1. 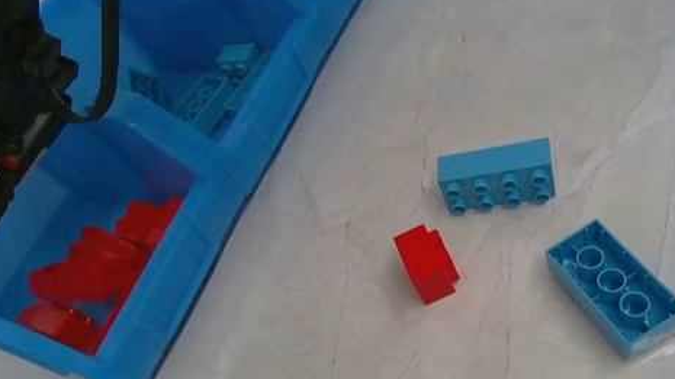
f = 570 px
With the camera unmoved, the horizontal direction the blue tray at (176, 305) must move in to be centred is right.
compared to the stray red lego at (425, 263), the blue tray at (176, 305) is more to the left in this shot.
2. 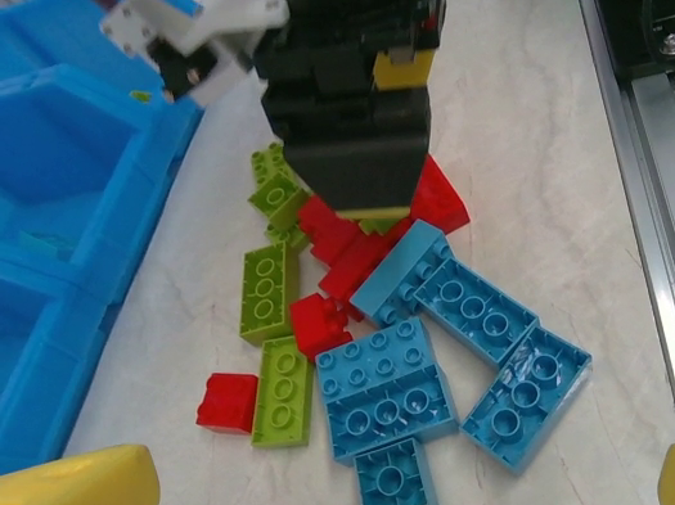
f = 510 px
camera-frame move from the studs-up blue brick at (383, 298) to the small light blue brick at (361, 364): 0.012 metres left, 0.035 metres down and 0.003 metres back
